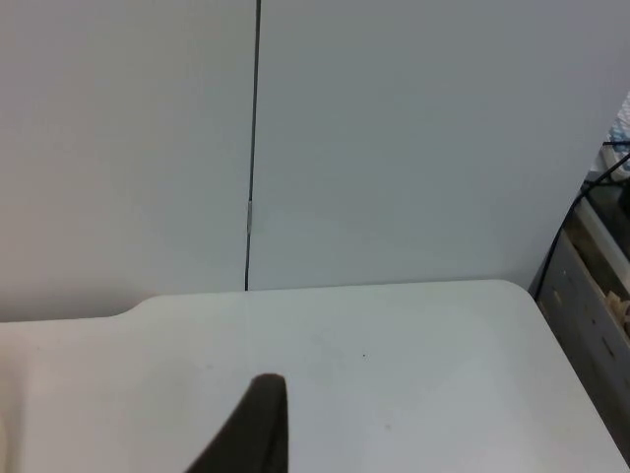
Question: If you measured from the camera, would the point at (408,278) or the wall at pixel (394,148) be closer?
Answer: the wall at pixel (394,148)

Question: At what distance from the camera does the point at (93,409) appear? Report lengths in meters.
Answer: Depth: 0.616 m.

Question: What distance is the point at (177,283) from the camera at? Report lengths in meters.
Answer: 0.736 m or so.

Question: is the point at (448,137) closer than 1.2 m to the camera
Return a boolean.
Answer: true

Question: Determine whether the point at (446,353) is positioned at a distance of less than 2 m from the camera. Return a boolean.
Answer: true

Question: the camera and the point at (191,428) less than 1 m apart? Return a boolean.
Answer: true

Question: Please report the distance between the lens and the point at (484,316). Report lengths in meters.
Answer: About 0.781 m.

